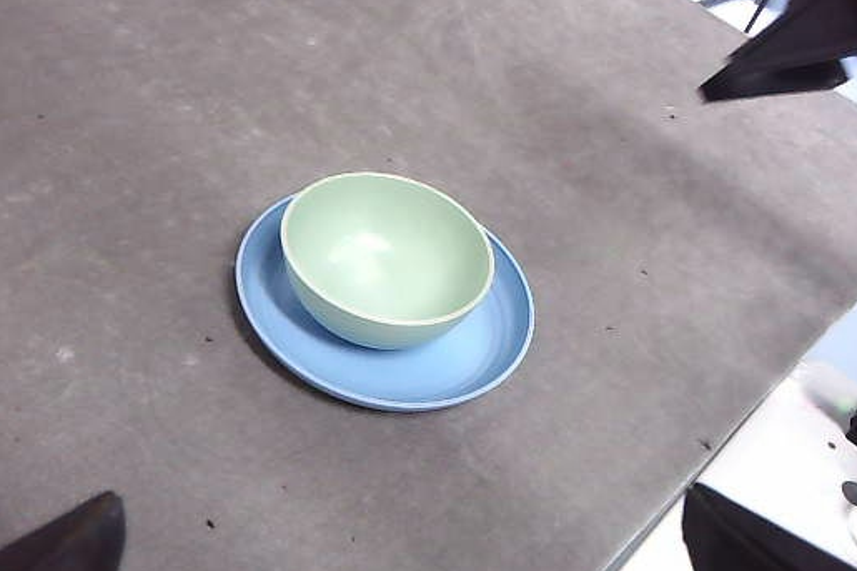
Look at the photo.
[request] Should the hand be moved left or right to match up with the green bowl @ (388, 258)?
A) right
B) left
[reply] B
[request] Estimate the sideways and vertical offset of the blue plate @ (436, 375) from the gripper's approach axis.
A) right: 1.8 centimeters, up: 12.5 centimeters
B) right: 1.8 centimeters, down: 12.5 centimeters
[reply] B
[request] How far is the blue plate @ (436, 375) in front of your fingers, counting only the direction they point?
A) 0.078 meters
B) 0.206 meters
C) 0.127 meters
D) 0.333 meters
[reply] D
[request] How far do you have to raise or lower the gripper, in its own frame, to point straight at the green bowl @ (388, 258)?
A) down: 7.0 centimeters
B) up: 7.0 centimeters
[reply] A
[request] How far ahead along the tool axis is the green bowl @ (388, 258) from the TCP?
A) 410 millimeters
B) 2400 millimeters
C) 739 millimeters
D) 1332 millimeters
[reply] A
